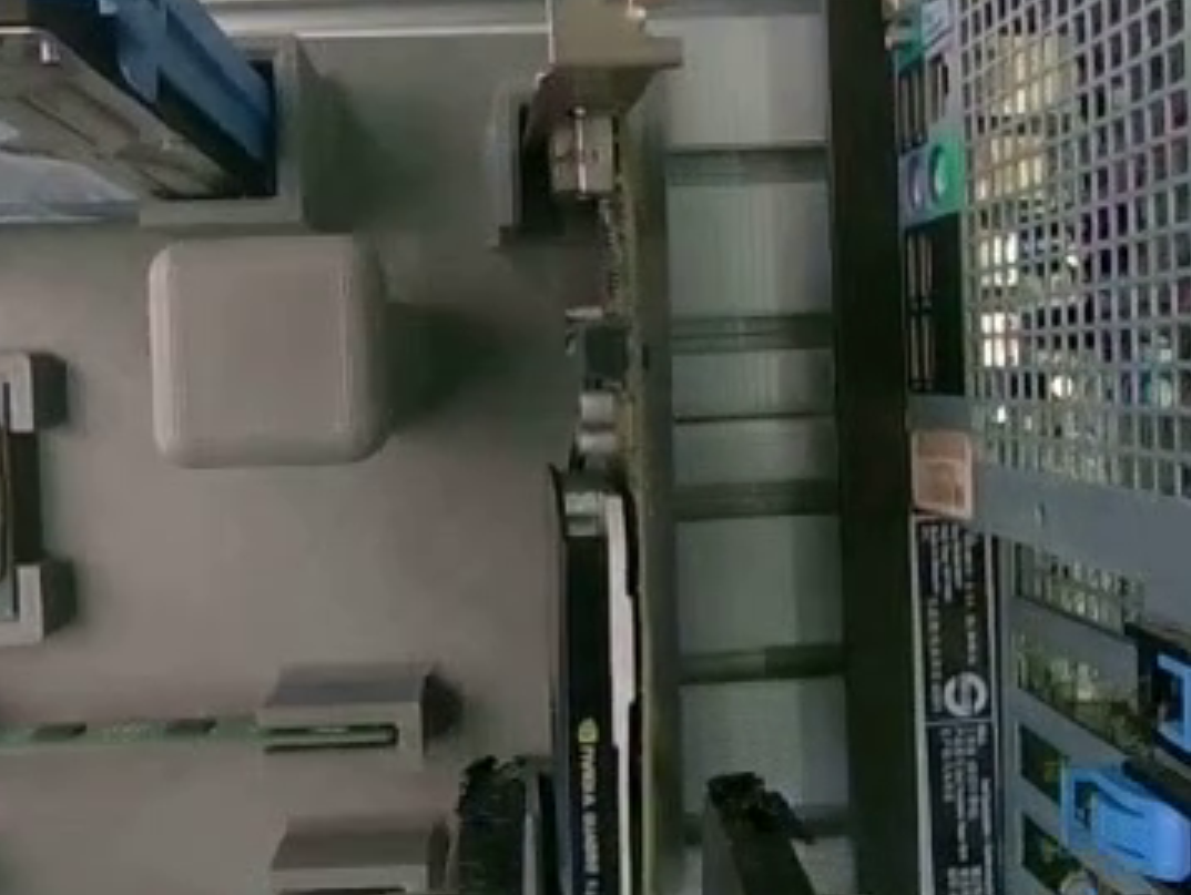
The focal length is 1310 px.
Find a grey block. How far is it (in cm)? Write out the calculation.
Location: (267, 324)
Edge pixels: (154, 352), (387, 352)
Apparent span = 387 − 154 = 233 px
Real span ≈ 2.9 cm
Distance = focal length × real span ÷ apparent span = 1310 × 2.9 ÷ 233 = 16.3 cm
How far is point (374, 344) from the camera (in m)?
0.168
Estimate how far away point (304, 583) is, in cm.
30.7
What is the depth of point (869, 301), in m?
0.295
